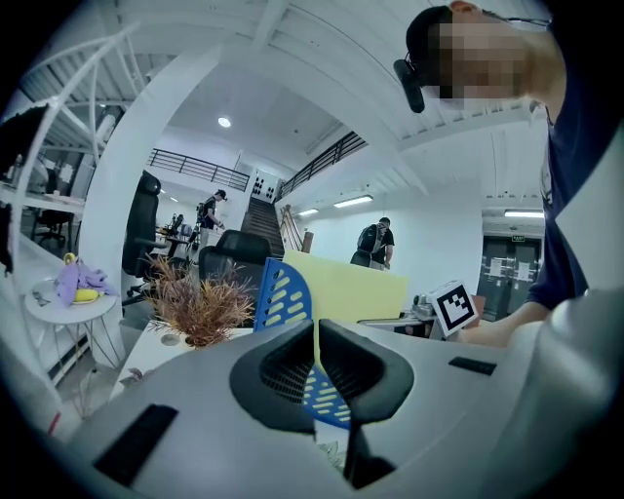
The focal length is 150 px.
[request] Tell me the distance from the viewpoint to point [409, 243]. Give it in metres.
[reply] Approximately 2.46 meters.
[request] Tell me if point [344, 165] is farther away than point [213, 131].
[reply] No.
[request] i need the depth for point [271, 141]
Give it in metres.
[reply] Approximately 5.45 meters.
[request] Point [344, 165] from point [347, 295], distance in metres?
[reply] Approximately 2.90 meters.
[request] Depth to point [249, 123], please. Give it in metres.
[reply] Approximately 4.23 meters.
